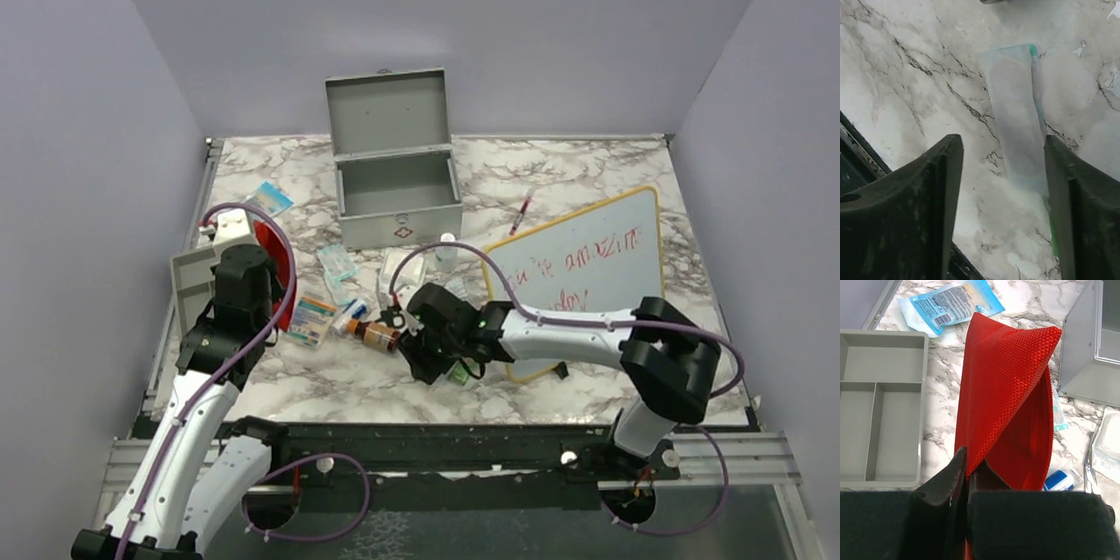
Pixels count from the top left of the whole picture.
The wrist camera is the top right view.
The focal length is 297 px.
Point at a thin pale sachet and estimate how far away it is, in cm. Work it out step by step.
Position in the image: (1015, 116)
Opposite edges: (1008, 47), (1027, 190)
Apparent size = sqrt((1027 - 1008)**2 + (190 - 47)**2) = 144 px
True size ~ 9.1 cm
Distance = focal length * true size / apparent size = 297 * 9.1 / 144 = 18.8 cm
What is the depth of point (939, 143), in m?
0.128
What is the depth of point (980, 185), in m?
0.196
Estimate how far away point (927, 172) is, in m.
0.095
